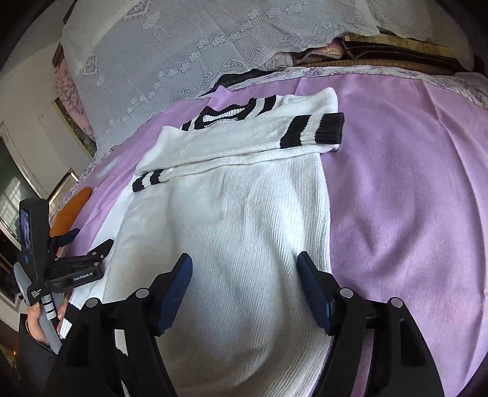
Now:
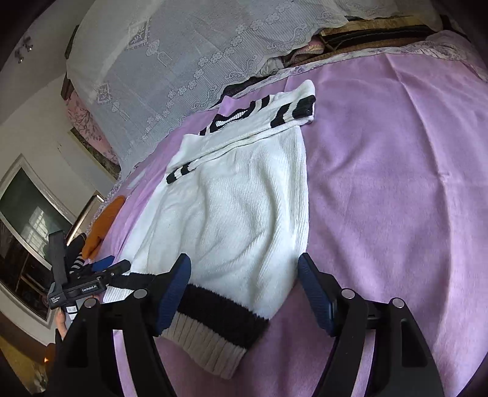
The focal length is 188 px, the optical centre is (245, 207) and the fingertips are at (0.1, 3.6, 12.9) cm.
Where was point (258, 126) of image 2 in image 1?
[261, 141]
